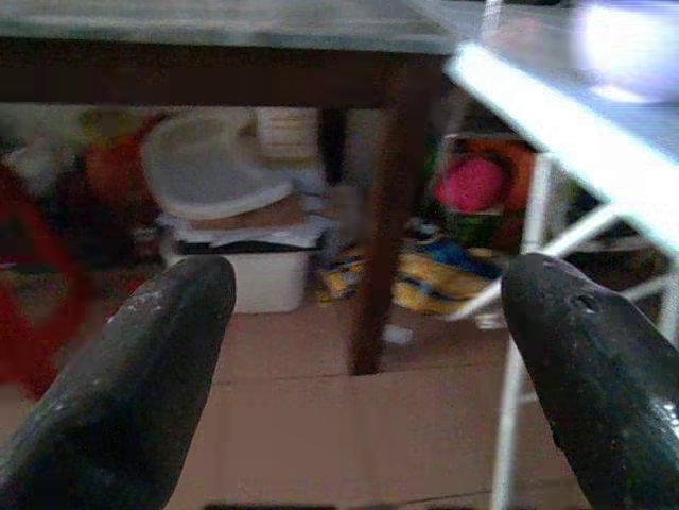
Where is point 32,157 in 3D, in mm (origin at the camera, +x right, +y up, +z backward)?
(-676, 210, -929)

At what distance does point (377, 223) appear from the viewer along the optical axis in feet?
2.199

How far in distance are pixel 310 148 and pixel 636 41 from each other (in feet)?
2.614

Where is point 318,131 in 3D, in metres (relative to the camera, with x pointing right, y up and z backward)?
(-0.060, 0.295, -1.033)

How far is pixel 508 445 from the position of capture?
73.8cm

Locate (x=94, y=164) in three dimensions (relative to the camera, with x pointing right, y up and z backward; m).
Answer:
(-0.566, 0.205, -0.974)

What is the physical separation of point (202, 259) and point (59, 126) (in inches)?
43.56

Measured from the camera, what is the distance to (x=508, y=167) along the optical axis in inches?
39.64

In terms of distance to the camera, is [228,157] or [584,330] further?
[228,157]

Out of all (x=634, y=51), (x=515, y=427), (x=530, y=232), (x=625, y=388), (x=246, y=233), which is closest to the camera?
(x=625, y=388)

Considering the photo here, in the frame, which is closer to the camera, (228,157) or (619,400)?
(619,400)

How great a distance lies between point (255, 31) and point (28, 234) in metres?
0.715

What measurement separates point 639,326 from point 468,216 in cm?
98.6

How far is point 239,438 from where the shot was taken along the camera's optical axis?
0.803 m

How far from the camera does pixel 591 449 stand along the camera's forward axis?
66 millimetres

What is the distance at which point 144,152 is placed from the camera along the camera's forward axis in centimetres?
99.4

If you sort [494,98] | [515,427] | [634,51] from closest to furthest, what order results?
[634,51] → [494,98] → [515,427]

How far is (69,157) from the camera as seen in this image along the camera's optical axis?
1.012 metres

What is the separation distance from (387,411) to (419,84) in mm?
628

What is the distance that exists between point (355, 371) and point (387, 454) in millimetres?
177

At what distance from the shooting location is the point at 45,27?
0.416 meters

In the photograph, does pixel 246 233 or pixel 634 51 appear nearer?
pixel 634 51

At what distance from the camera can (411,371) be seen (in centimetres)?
94.6
